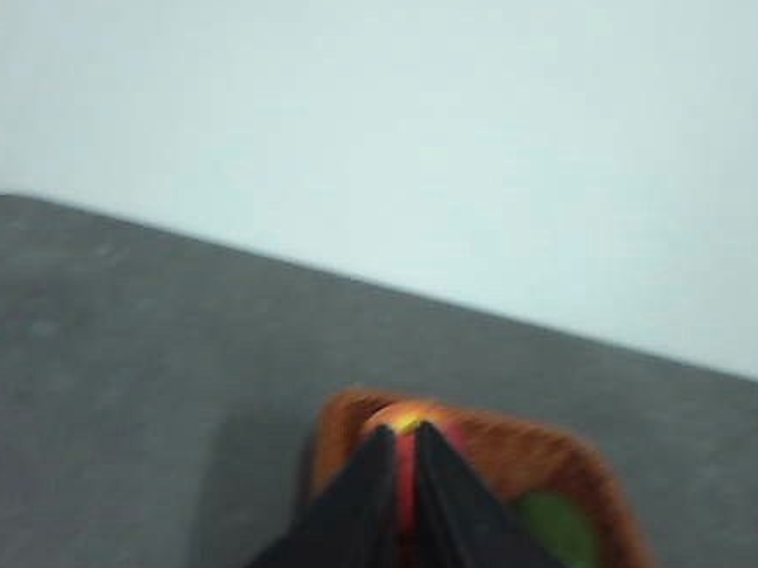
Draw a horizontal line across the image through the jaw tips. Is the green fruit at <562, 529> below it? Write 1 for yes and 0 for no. 1
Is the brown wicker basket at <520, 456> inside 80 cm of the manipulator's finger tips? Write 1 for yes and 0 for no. 1
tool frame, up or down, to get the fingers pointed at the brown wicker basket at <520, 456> down
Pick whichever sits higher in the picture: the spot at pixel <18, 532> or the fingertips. the fingertips
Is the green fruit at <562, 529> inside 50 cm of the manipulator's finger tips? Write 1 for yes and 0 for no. 1
